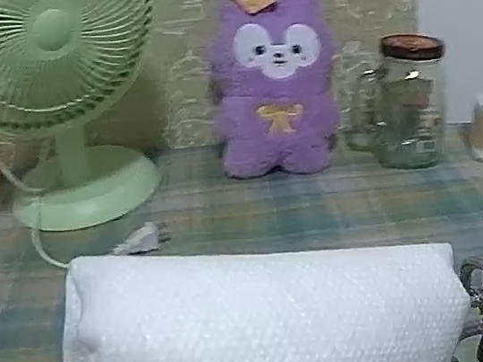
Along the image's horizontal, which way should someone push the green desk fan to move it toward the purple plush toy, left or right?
Right.
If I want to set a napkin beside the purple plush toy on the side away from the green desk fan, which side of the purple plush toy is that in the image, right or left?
Right.
